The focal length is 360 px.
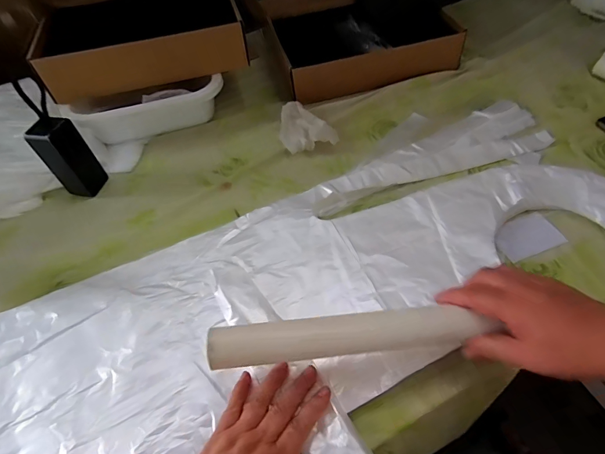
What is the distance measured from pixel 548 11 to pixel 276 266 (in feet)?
3.060

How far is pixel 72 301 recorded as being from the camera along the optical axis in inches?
19.27

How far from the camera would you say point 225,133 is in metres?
0.717

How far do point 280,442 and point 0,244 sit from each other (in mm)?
542

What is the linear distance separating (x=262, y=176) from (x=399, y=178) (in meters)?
0.231

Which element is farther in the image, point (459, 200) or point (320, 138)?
point (320, 138)

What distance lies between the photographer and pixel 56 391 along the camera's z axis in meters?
0.422

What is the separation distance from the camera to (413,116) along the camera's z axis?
68.9 cm

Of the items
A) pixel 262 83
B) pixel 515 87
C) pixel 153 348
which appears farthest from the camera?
pixel 262 83

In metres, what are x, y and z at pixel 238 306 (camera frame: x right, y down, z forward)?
(-0.077, 0.097, 0.442)

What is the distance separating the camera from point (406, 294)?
1.489 ft

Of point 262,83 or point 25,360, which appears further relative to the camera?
point 262,83

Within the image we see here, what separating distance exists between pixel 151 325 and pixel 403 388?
0.309m

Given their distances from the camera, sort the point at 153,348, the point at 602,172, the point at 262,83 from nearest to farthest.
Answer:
the point at 153,348 → the point at 602,172 → the point at 262,83

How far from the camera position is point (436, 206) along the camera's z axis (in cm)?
53.2

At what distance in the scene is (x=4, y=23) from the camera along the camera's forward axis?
1179 mm

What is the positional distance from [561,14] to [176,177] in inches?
37.78

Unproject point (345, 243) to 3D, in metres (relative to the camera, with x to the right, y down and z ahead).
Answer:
(0.059, 0.023, 0.507)

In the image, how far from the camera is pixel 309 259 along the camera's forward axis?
1.628 feet

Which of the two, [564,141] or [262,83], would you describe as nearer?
[564,141]

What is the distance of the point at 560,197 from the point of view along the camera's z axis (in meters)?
0.523

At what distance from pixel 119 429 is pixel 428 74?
2.705 ft

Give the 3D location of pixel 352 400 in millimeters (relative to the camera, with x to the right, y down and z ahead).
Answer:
(53, 183, 383)
